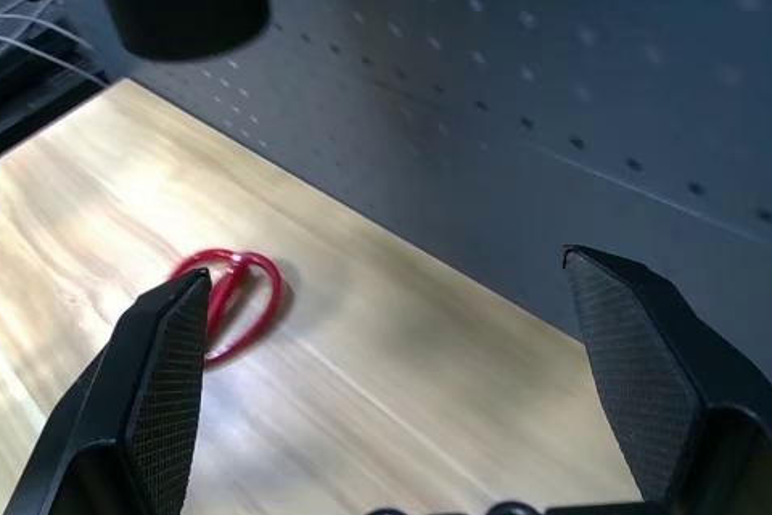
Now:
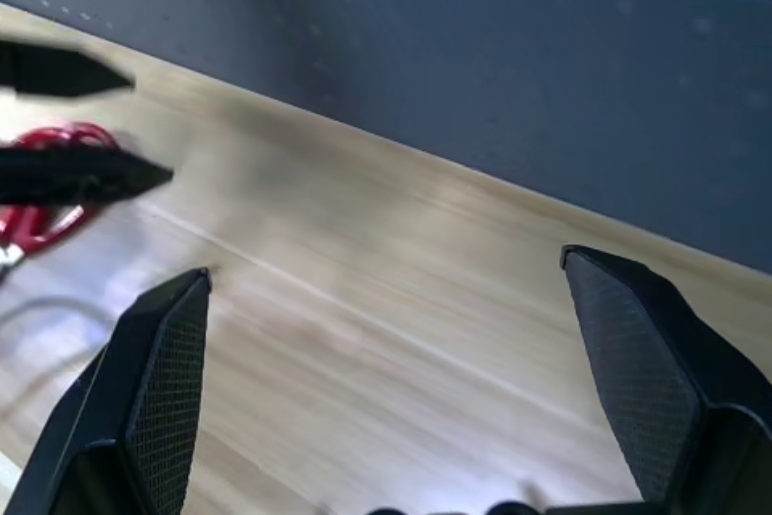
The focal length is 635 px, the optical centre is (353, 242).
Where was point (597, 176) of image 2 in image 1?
hidden
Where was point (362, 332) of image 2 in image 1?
out of view
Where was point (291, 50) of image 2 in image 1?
[458, 225]
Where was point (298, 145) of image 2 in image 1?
[448, 307]
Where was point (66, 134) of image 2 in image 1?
[236, 257]
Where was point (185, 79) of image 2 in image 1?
[347, 219]
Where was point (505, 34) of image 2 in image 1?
[683, 276]
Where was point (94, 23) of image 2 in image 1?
[270, 151]
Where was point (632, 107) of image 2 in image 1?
out of view
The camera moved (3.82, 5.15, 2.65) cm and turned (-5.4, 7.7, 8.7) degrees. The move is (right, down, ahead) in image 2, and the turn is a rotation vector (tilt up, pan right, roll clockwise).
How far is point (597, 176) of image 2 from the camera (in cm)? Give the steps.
Same point in image 1: hidden, so can't triangulate
Depth ≈ 27.6 cm
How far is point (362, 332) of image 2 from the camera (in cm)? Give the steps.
Same point in image 1: out of view, so can't triangulate
Depth ≈ 28.2 cm
